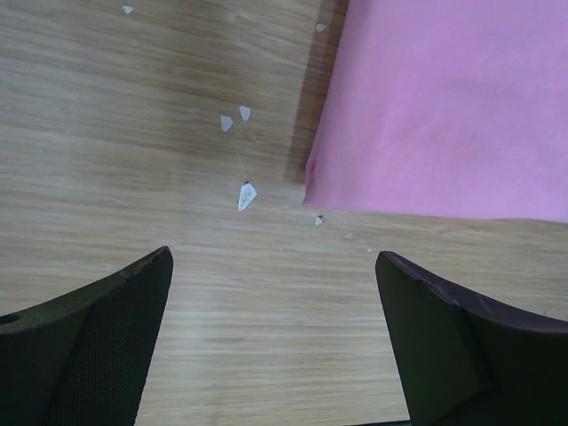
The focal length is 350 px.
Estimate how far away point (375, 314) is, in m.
0.259
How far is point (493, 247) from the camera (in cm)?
25.4
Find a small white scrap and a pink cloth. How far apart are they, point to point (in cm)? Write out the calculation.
Small white scrap: at (247, 195), depth: about 18.9 cm
Pink cloth: at (445, 122), depth: about 17.0 cm
Difference in the image plane: about 10.5 cm
Depth difference = 18.9 - 17.0 = 1.9 cm
Total distance = sqrt(difference in the image plane^2 + depth difference^2) = sqrt(10.5^2 + 1.9^2) = 10.7 cm
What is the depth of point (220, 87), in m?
0.160
